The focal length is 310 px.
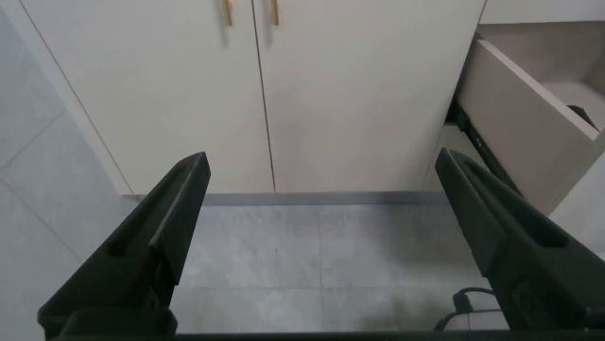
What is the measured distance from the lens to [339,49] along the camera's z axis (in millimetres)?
601

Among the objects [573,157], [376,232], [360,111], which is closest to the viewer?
[573,157]

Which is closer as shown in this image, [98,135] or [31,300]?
[31,300]

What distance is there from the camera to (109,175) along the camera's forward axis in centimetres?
82.5

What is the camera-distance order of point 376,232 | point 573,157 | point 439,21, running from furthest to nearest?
1. point 376,232
2. point 439,21
3. point 573,157

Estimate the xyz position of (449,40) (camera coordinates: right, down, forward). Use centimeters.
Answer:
(28.5, -25.9, 59.1)

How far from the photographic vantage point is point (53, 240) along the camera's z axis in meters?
0.635

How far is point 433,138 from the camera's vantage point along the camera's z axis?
760 mm

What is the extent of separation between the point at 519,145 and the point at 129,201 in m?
0.985

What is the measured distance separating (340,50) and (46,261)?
2.401 feet

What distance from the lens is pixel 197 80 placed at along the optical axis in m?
0.642

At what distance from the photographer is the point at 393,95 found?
2.211ft

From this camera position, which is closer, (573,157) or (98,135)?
(573,157)

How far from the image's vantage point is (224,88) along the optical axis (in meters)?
0.657

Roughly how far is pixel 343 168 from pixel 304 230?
0.242 metres

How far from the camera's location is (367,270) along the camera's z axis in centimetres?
83.5

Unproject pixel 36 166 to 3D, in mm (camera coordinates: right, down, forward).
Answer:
(-529, -15, 600)

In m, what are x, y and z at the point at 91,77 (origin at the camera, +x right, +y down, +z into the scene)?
(-0.440, -0.201, 0.630)

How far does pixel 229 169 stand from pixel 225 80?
258 mm

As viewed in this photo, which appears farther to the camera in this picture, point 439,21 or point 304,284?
point 304,284

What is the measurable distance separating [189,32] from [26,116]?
35.4cm

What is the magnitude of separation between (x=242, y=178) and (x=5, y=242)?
1.615 feet

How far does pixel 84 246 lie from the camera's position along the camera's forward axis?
2.383ft
